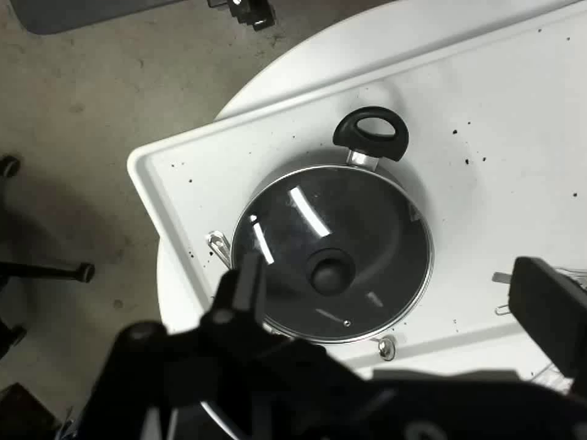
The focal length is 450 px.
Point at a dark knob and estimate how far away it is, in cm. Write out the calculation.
Position in the image: (332, 272)
Edge pixels: (318, 292), (343, 261)
Size in pixels = √((343 - 318)² + (292 - 261)²) = 40 px
Physical size ≈ 4.5 cm
Distance from the camera = focal length · physical size / size in pixels = 450 · 4.5 / 40 = 50.6 cm
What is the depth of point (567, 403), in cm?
8.1
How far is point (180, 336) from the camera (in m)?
0.12
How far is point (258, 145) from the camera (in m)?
0.62
